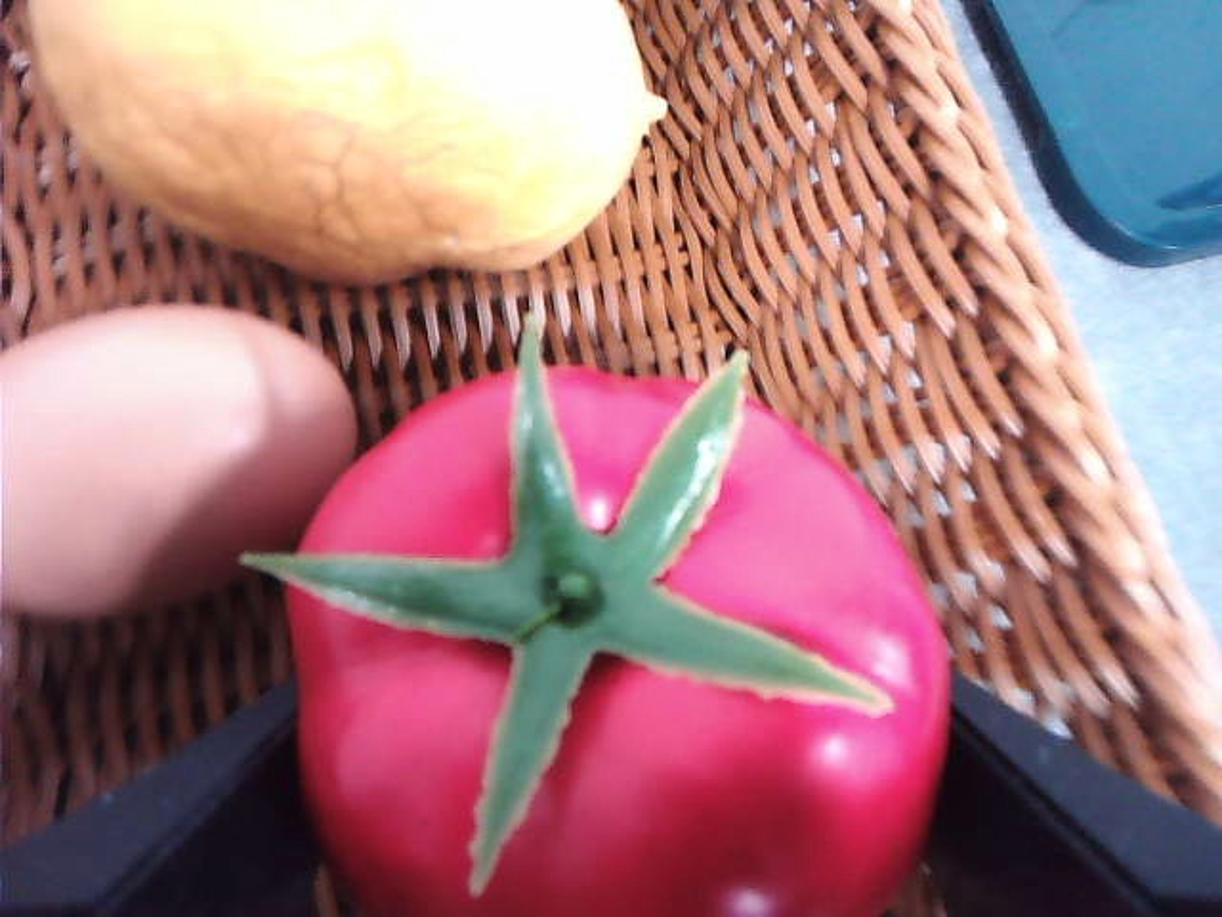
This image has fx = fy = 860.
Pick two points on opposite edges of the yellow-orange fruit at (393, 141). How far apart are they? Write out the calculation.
Physical span ≈ 8.8 cm
Opposite edges: (81, 141), (640, 141)
Span in the image = 640 - 81 = 559 px
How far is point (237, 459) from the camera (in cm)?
12.6
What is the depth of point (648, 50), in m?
0.20
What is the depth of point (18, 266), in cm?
16.1
